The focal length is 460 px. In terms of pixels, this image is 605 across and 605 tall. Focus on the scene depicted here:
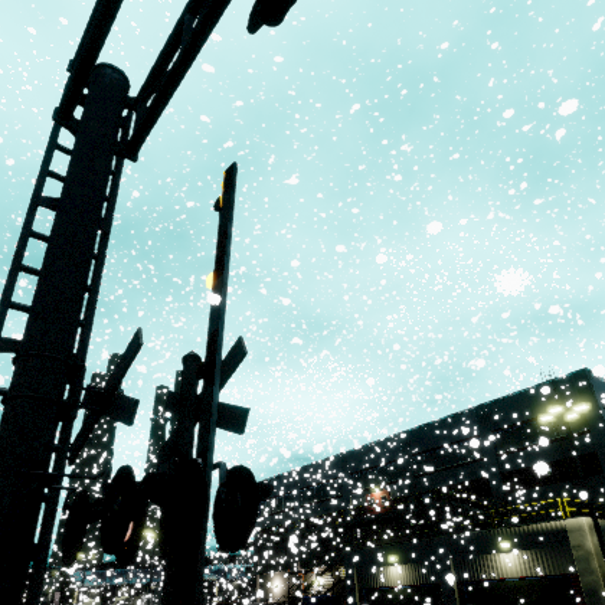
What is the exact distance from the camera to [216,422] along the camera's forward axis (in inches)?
182

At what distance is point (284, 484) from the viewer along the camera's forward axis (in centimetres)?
5153

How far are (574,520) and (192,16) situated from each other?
24.6 m

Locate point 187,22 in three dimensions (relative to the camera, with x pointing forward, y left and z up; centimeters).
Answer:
(589, 127, 314)

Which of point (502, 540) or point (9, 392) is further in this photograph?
point (502, 540)

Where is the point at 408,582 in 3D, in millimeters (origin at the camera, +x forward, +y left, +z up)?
(26202, -6599, -17535)

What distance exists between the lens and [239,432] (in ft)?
13.8

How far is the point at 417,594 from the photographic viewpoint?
84.0 feet

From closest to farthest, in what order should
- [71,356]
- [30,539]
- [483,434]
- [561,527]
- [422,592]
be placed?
1. [30,539]
2. [71,356]
3. [561,527]
4. [422,592]
5. [483,434]

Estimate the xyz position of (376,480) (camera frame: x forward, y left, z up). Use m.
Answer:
(41.17, -7.07, -17.01)

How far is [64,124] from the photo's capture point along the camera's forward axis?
607cm

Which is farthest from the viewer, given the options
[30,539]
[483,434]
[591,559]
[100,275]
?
[483,434]

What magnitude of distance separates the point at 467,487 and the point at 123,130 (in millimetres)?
34963

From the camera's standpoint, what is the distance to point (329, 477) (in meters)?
46.1

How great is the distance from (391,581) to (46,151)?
30.2m

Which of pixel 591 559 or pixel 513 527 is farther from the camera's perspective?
pixel 513 527

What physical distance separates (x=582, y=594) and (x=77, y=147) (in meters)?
25.6

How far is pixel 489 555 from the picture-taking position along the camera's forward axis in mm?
22950

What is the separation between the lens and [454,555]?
80.4ft

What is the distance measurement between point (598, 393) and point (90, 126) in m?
33.5

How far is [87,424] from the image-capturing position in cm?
485

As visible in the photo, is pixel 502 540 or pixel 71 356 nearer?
pixel 71 356

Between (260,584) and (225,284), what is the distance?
54.6 meters
